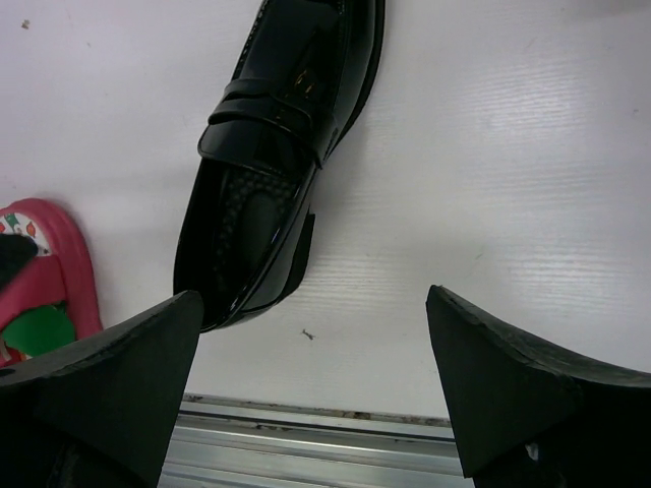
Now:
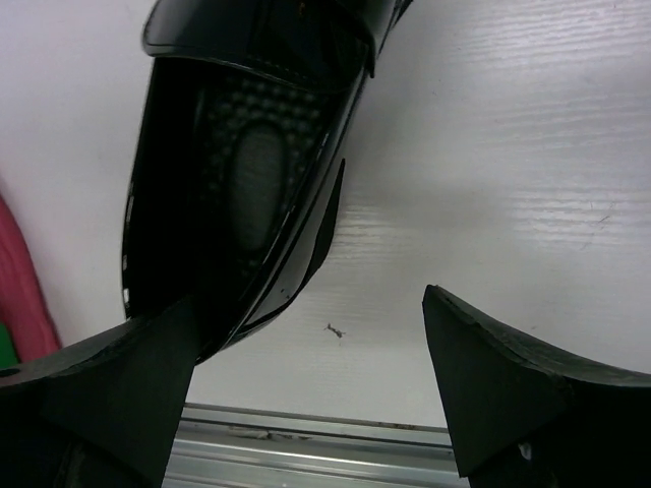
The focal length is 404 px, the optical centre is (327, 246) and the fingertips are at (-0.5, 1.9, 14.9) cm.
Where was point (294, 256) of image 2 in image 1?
[273, 268]
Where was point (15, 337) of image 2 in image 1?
[77, 335]
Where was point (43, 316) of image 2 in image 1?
[96, 321]
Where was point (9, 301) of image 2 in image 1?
[75, 308]
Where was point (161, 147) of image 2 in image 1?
[201, 205]
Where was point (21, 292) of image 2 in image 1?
[84, 302]
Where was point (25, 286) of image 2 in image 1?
[88, 298]
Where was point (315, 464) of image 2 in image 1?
[297, 447]
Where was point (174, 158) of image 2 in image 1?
[208, 211]
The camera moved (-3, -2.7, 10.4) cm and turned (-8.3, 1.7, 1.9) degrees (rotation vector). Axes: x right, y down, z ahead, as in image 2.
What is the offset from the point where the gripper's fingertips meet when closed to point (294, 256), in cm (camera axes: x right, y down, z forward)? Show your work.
Same point in image 1: (273, 268)
Lens distortion: small
With the camera's turn undone = (273, 268) rotated by (8.3, -1.7, -1.9) degrees = (260, 211)
Shift in y = 211 - 256 = -45 px
Pixels from centre = 211 - 246 = -35 px
Depth = (focal length · move down - pixels from centre · move ahead) / shift = (404 · (-2.7) - (-35) · 10.4) / (-45) = (-1090.8 - (-364)) / (-45) = -726.8 / (-45) = 16.2 cm
Right of the camera = (x - centre x) · depth / focal length = (294 - 327) · 16.2 / 404 = -1.3 cm
Down from the camera = (y - centre y) · depth / focal length = (256 - 246) · 16.2 / 404 = 0.4 cm
Offset = (right, down, depth) - fingertips = (-1.3, 0.4, 16.2) - (-0.5, 1.9, 14.9) = (-0.8, -1.5, 1.3) cm
Between the fingers? no
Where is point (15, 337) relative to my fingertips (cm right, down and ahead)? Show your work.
Same point in image 1: (77, 335)
Lens distortion: small
With the camera's turn undone = (77, 335) rotated by (8.3, -1.7, -1.9) degrees = (68, 285)
Shift in x = 68 - 15 = 53 px
Pixels from centre = 68 - 327 = -259 px
Depth = (focal length · move right - pixels from centre · move ahead) / shift = (404 · (-3) - (-259) · 10.4) / 53 = (-1212 - (-2693.6)) / 53 = 1481.6 / 53 = 28.0 cm
Right of the camera ≈ -22.0 cm
Down from the camera ≈ 6.3 cm
Offset = (right, down, depth) - fingertips = (-22.0, 6.3, 28.0) - (-0.5, 1.9, 14.9) = (-21.5, 4.4, 13.1) cm
Between the fingers? no
